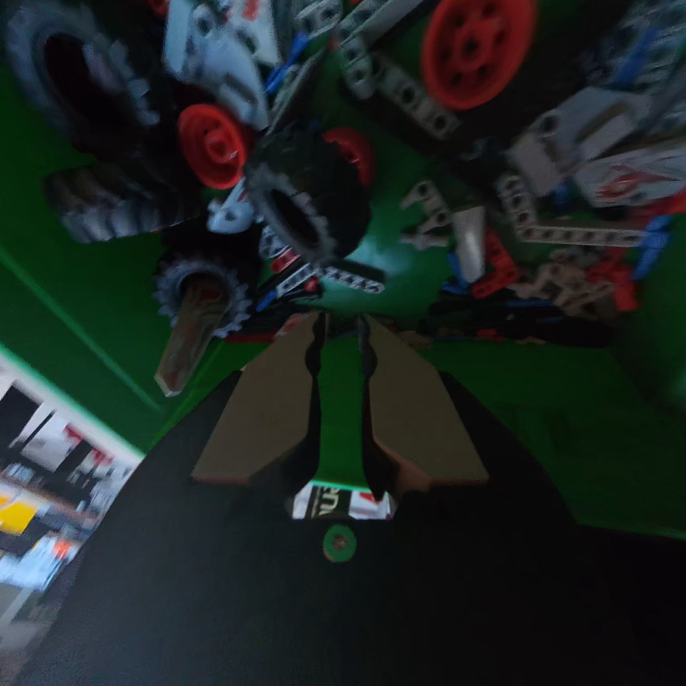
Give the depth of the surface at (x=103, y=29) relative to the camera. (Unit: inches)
The surface at (x=103, y=29) sits about 3.7 inches away.
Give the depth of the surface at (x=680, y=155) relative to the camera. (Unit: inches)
The surface at (x=680, y=155) sits about 3.9 inches away.
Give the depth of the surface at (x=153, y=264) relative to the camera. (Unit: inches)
The surface at (x=153, y=264) sits about 6.8 inches away.
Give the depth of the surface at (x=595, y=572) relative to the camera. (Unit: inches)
The surface at (x=595, y=572) sits about 2.0 inches away.
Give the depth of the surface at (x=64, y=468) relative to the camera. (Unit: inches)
The surface at (x=64, y=468) sits about 69.2 inches away.
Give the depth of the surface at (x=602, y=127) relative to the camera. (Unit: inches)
The surface at (x=602, y=127) sits about 3.8 inches away.
